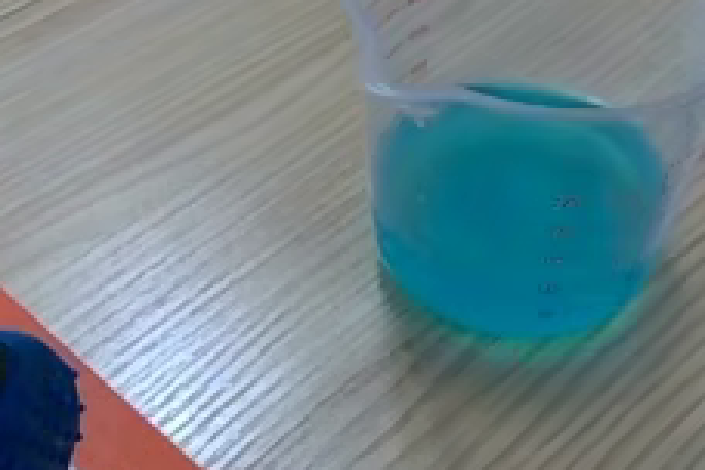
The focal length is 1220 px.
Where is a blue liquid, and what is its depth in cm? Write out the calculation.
Position in the image: (517, 214)
Opposite edges: (375, 210), (660, 210)
Size in pixels = 660 - 375 = 285 px
Actual size: about 6.8 cm
Distance = focal length * actual size / size in pixels = 1220 * 6.8 / 285 = 29.1 cm
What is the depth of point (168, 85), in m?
0.365
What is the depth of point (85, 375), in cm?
29.5
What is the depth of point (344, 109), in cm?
36.3
